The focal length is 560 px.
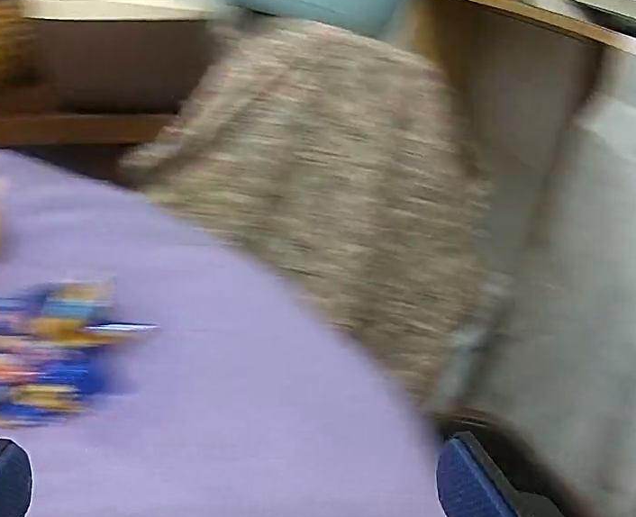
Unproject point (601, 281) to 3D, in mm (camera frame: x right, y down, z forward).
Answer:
(321, 21, 566)

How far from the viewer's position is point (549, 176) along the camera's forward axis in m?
0.997

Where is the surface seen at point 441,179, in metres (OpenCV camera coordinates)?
(0.189, -0.119, 0.820)

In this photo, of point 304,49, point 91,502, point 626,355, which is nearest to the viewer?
point 91,502

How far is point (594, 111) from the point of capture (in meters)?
0.609

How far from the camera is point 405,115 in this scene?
74.7 centimetres

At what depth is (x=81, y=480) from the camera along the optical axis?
202mm

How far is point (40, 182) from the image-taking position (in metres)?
0.395

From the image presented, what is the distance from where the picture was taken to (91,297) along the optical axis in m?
0.260

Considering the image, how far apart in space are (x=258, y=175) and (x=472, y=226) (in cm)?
39.3

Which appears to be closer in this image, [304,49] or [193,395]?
[193,395]

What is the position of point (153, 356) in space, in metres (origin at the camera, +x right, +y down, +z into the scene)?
(-0.083, 0.050, 0.270)

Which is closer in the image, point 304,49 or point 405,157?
point 304,49

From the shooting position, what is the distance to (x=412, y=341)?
944 mm

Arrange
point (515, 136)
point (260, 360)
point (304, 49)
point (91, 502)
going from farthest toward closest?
point (515, 136), point (304, 49), point (260, 360), point (91, 502)

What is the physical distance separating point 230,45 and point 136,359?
1.880 feet

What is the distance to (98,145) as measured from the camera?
66.5 cm

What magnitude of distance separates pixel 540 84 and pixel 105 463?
1.047 meters

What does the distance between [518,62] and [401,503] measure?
105.4cm

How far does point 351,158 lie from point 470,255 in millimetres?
300

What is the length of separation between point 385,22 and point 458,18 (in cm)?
45.7

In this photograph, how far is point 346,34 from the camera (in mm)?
688
